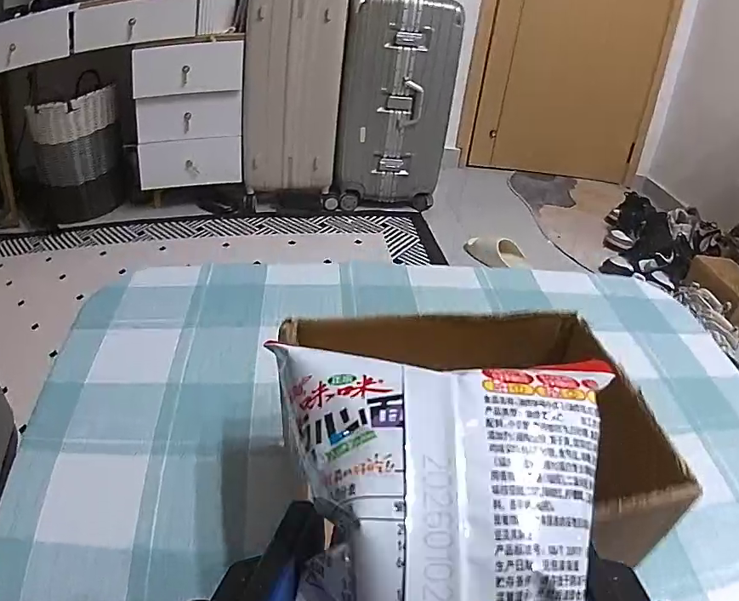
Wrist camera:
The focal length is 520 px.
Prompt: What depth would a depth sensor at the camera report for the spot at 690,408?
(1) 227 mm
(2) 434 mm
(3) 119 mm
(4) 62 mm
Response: (2) 434 mm

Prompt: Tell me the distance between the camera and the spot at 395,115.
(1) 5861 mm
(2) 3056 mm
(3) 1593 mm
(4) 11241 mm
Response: (3) 1593 mm

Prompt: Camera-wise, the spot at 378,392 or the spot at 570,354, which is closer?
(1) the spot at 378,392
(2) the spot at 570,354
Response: (1) the spot at 378,392

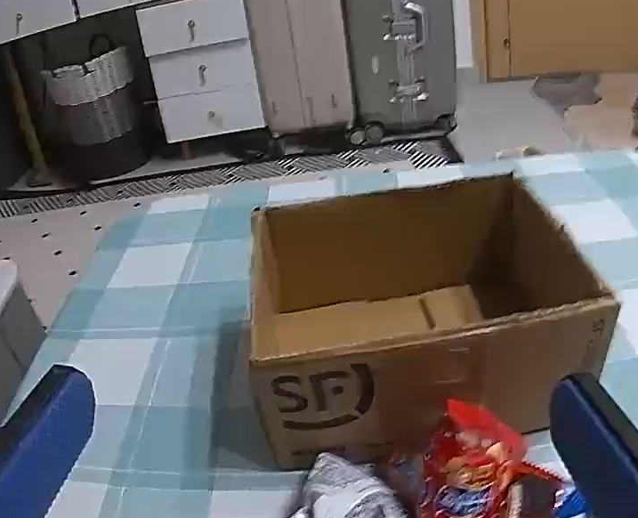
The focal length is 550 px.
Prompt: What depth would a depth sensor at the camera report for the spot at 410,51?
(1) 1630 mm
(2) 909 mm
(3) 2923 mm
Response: (1) 1630 mm

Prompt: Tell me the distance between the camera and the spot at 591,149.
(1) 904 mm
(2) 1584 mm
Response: (2) 1584 mm

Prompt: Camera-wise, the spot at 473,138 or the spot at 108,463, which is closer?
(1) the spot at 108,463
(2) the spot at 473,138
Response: (1) the spot at 108,463

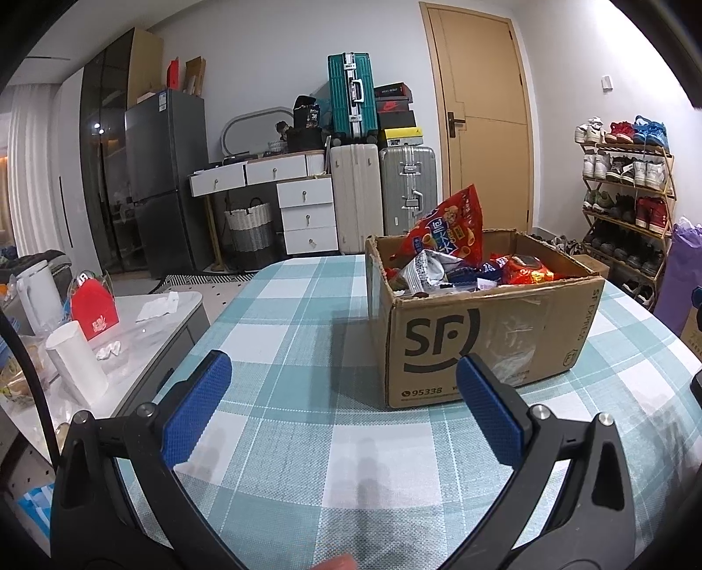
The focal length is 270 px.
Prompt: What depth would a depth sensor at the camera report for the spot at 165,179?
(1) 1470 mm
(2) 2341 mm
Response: (1) 1470 mm

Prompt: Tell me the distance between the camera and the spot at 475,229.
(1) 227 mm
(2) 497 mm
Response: (1) 227 mm

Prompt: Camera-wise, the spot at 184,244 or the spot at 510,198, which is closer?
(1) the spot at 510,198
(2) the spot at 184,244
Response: (2) the spot at 184,244

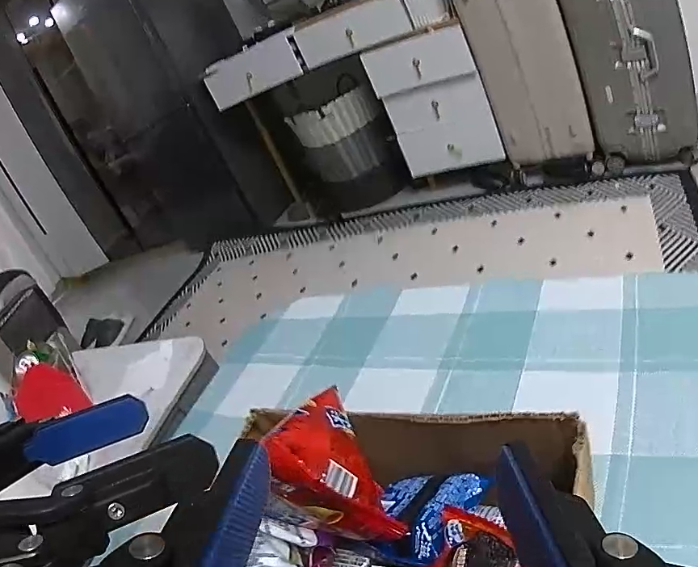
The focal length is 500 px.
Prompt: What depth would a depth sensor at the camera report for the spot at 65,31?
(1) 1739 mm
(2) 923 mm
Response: (1) 1739 mm

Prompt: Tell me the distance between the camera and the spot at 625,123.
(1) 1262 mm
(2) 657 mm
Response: (1) 1262 mm

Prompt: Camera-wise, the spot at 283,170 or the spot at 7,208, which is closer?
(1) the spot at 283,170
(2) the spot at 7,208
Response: (1) the spot at 283,170

